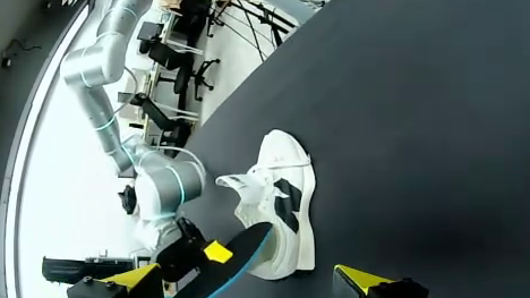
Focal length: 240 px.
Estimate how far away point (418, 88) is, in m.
0.271
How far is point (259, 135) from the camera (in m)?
0.606
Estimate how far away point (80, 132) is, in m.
2.883
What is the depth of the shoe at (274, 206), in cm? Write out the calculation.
True size ≈ 14.1 cm
Edge pixels: (239, 219), (311, 193)
Apparent size = √((311 − 239)² + (219 − 193)²) = 77 px
Distance from the camera = focal length × true size ÷ apparent size = 240 × 14.1 ÷ 77 = 43.9 cm
